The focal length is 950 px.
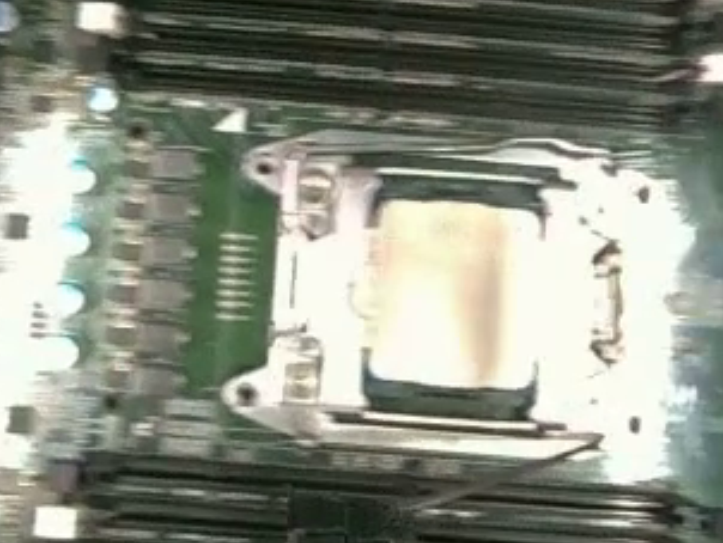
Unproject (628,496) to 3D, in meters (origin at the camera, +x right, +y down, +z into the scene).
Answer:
(0.064, 0.054, 0.240)

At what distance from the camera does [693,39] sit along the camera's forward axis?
235 millimetres

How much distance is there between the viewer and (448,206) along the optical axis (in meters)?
0.23

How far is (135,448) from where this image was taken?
230mm

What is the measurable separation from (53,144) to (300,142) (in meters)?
0.06

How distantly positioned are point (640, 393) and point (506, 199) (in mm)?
58

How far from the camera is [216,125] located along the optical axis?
0.767ft

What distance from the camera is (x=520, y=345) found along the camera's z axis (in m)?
0.23

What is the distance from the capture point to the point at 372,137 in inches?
9.27

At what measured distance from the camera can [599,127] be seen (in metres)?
0.24

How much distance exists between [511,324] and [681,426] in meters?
0.05

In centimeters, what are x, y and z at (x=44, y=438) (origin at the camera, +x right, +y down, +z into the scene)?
(-7.7, 4.0, 22.8)

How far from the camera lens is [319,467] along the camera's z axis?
0.23m

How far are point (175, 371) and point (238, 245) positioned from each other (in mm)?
34
